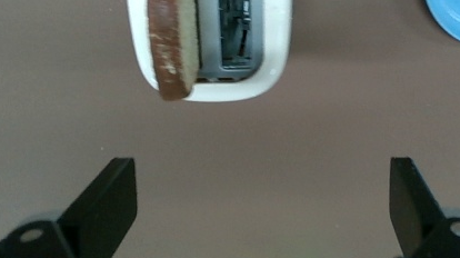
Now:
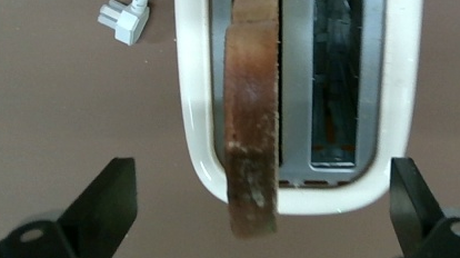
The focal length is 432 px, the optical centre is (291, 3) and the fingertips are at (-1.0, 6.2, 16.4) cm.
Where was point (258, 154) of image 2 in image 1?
[168, 41]
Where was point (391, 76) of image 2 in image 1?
[269, 4]
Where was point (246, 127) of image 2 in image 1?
[160, 25]
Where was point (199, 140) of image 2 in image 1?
[144, 53]
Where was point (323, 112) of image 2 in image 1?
[235, 37]
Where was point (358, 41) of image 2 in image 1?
out of view
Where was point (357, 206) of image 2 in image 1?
[255, 94]
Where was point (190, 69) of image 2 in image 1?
[135, 6]
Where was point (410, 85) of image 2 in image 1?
[284, 10]
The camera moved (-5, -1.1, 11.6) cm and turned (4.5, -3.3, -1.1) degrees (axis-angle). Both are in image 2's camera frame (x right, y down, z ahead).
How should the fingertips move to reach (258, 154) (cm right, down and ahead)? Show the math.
Same point in image 1: (168, 41)
Lens distortion: small
With the camera's turn undone = (168, 41) rotated by (-4.5, 3.3, 1.1) degrees = (192, 73)
Shift in y = 73 − 154 = -81 px
Pixels from centre = 73 − 3 = 70 px
Depth = (focal length × move down − pixels from centre × move ahead) / shift = (432 × (-1.1) − 70 × 11.6) / (-81) = (-475.2 − 812) / (-81) = -1287.2 / (-81) = 15.9 cm
Right of the camera = (x − centre x) × depth / focal length = (258 − 291) × 15.9 / 432 = -1.2 cm
Down from the camera = (y − centre y) × depth / focal length = (154 − 3) × 15.9 / 432 = 5.6 cm
Offset = (right, down, depth) − fingertips = (-1.2, 5.6, 15.9) − (-1.0, 6.2, 16.4) = (-0.2, -0.6, -0.5) cm
If I closed now, would that point be between the fingertips? yes
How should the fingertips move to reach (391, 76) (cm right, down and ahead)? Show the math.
Same point in image 1: (269, 4)
Lens distortion: small
With the camera's turn undone = (269, 4) rotated by (-4.5, 3.3, 1.1) degrees = (294, 38)
Shift in x = 294 − 391 = -97 px
Pixels from centre = 294 − 291 = 3 px
Depth = (focal length × move right − pixels from centre × move ahead) / shift = (432 × (-5) − 3 × 11.6) / (-97) = (-2160 − 34.8) / (-97) = -2194.8 / (-97) = 22.6 cm
Right of the camera = (x − centre x) × depth / focal length = (391 − 291) × 22.6 / 432 = 5.2 cm
Down from the camera = (y − centre y) × depth / focal length = (76 − 3) × 22.6 / 432 = 3.8 cm
Offset = (right, down, depth) − fingertips = (5.2, 3.8, 22.6) − (-1.0, 6.2, 16.4) = (6.2, -2.4, 6.2) cm
If I closed now, would that point be between the fingertips? no
